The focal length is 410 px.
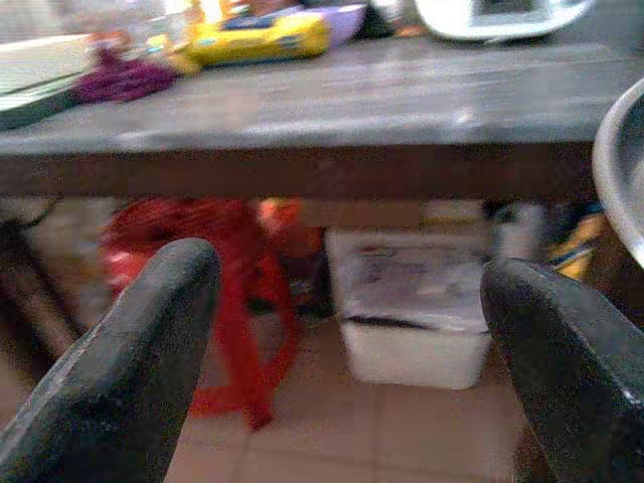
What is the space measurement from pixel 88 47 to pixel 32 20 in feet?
1.634

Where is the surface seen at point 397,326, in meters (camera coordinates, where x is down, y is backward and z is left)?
(0.173, -0.811, -0.145)

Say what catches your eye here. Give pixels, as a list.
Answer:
- white box (418, 303)

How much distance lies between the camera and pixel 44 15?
0.964 metres

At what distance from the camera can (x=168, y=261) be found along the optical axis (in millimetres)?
85

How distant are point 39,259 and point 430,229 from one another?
935mm

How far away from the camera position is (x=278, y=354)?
0.902m

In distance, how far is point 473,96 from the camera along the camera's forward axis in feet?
1.432

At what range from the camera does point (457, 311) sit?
0.791 metres

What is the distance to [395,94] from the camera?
0.466 meters

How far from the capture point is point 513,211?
3.032 feet

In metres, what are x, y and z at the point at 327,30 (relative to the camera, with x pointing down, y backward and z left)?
(-0.353, -0.689, -0.005)

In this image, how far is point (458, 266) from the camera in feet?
2.838

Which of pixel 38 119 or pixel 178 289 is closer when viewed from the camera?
pixel 178 289

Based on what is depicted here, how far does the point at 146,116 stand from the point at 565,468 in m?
0.520

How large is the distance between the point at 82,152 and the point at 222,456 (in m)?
0.684

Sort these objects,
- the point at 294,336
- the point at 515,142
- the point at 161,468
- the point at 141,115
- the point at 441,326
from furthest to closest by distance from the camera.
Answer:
the point at 294,336 > the point at 441,326 > the point at 141,115 > the point at 515,142 > the point at 161,468

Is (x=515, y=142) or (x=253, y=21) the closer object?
(x=515, y=142)
